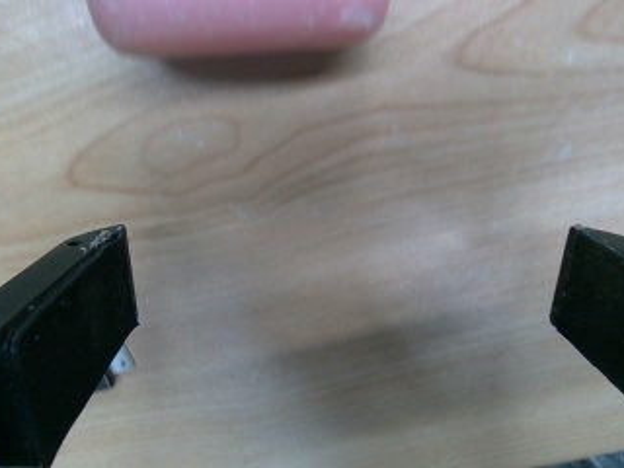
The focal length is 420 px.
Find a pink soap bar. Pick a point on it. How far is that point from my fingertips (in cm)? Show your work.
Where the fingertips would meet: pixel (336, 241), depth ≈ 11.2 cm
Pink soap bar: pixel (168, 28), depth ≈ 7.2 cm
Forward = object depth - fingertip depth = 7.2 - 11.2 = -4.0 cm
Right of the fingertips ≈ -3.2 cm
Down from the fingertips ≈ -3.7 cm
Straight-line distance = sqrt(forward^2 + right^2 + down^2) = sqrt((-4.0)^2 + (-3.2)^2 + (-3.7)^2) = 6.3 cm
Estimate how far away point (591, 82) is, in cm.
10.0
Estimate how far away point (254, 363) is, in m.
0.127
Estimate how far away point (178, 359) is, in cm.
12.7
